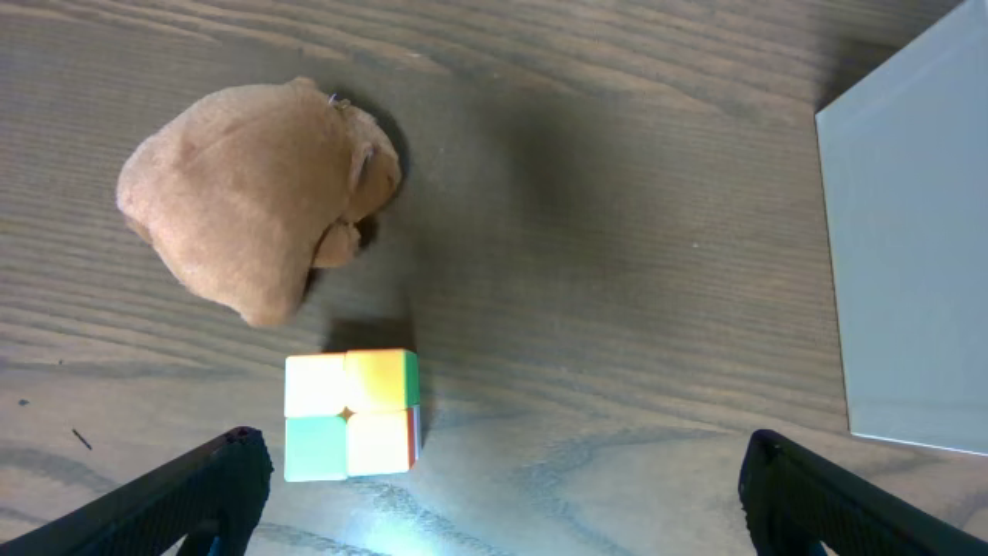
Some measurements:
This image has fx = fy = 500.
true width of the brown plush toy: 10 centimeters
Distance (the small coloured puzzle cube located at (351, 391), the brown plush toy located at (252, 184)): 9 centimeters
sensor-to-small coloured puzzle cube distance: 20 centimeters
